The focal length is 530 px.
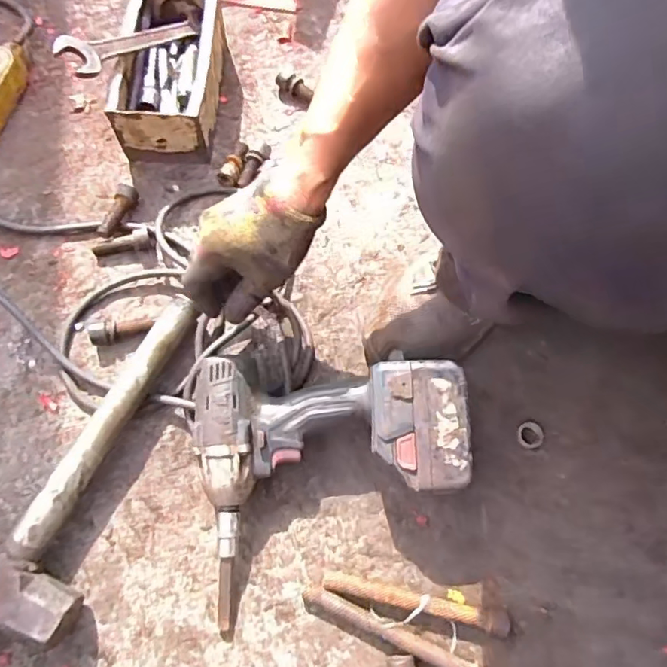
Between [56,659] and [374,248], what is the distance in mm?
499

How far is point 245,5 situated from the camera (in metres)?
0.745

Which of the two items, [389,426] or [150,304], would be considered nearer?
[389,426]

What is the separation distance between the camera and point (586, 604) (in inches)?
19.39

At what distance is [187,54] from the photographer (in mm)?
654

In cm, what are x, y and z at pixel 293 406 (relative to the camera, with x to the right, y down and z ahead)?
(-3.6, 6.7, 49.0)

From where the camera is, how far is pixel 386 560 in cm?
50.1

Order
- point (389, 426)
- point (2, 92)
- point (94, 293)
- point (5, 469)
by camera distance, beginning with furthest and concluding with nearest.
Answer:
point (2, 92), point (94, 293), point (5, 469), point (389, 426)

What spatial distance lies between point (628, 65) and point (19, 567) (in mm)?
525

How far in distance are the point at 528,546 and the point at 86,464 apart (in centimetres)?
41.9

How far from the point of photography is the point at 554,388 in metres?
0.571

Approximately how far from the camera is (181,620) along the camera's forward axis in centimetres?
47.5

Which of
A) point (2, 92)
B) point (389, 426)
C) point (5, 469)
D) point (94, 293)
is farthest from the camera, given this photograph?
point (2, 92)

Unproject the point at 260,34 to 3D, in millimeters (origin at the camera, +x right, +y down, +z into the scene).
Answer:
(-99, -409, 731)

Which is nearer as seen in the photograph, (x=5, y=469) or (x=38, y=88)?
(x=5, y=469)

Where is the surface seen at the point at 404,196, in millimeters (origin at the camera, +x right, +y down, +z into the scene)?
(86, -165, 645)

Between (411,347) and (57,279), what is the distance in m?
0.393

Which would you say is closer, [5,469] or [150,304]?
[5,469]

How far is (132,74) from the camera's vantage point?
0.629 meters

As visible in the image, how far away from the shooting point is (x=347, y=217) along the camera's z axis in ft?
2.072

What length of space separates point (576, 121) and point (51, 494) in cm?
49.1

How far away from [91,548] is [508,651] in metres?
0.387

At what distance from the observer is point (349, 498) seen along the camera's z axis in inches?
20.47
